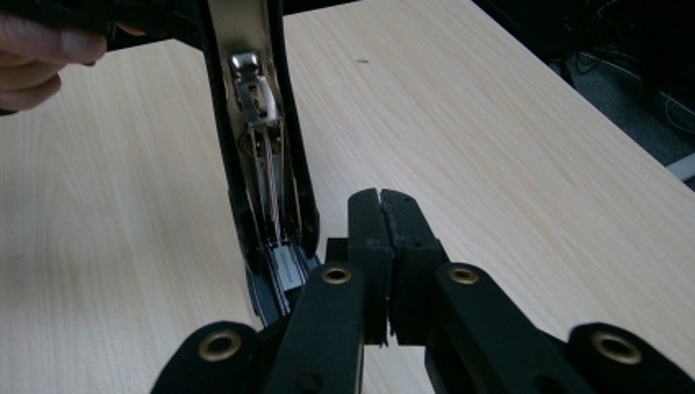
> What's the z-distance of the spot at pixel <663, 174> from the camera, in mm? No need to be exact.
367
> Range to the spot at pixel <371, 340>, in mm? No need to be exact.
82
> ok so the spot at pixel <264, 35> and the spot at pixel <536, 66>, which one is further away from the camera in this shot
spot at pixel <536, 66>
> What's the depth of the spot at pixel <17, 28> in this frame, in mm? No need to be exact.
130
> is the camera less than 40mm away from the spot at pixel <261, 352>
Yes or no?
No
> What's the camera's distance to the spot at pixel <249, 100>, in mm? No need to be exact.
166
